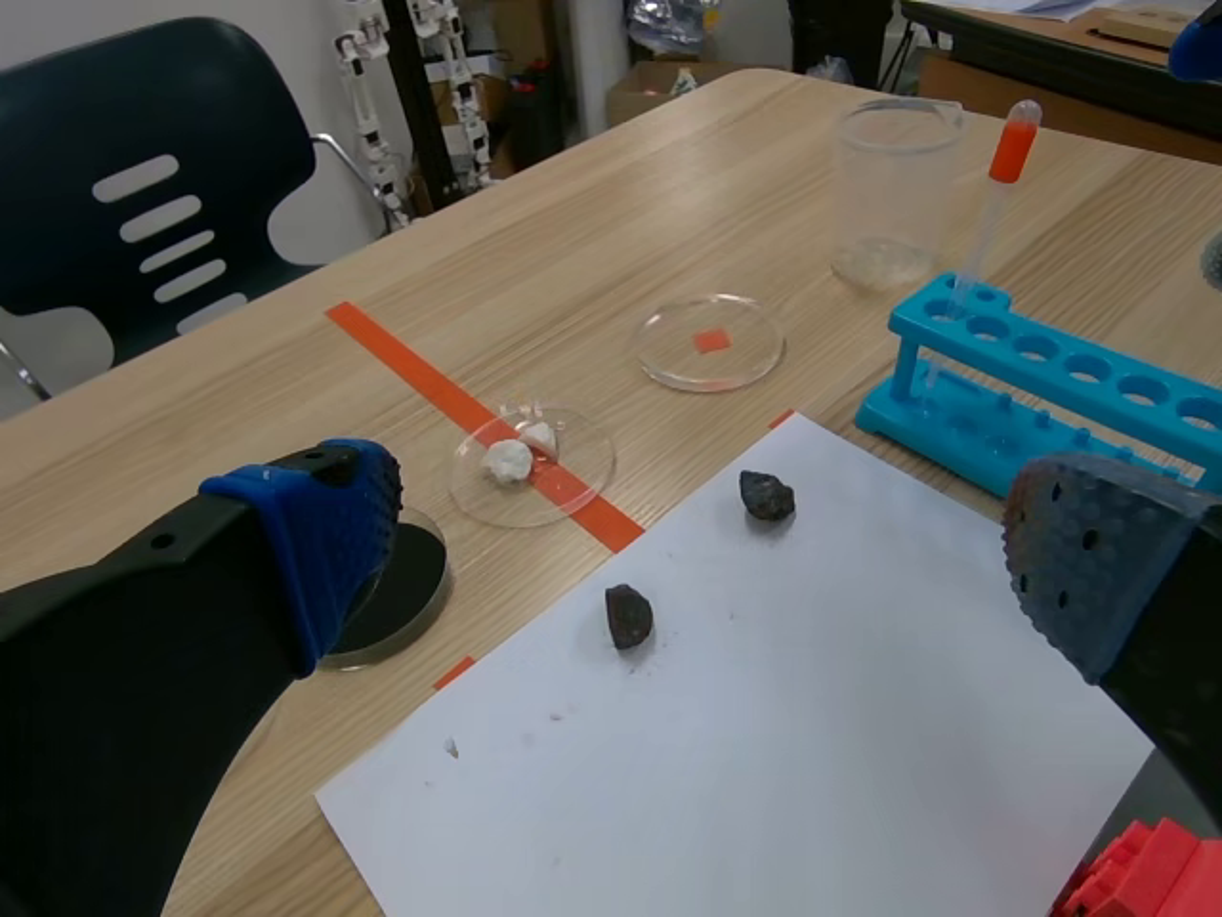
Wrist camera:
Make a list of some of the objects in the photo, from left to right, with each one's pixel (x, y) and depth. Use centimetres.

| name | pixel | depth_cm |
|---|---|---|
| dark blue chair | [144, 172] | 99.1 |
| black round disc | [411, 593] | 34.7 |
| white rock | [508, 461] | 39.5 |
| white rock | [541, 436] | 40.7 |
| clear petri dish | [585, 465] | 40.5 |
| dark rock | [629, 614] | 31.4 |
| cardboard box | [648, 85] | 215.4 |
| clear petri dish | [711, 342] | 46.7 |
| dark rock | [764, 497] | 35.2 |
| white paper sheet | [818, 684] | 30.2 |
| clear plastic beaker | [896, 157] | 42.9 |
| blue test tube rack | [984, 436] | 37.1 |
| plastic dropper | [1022, 123] | 28.4 |

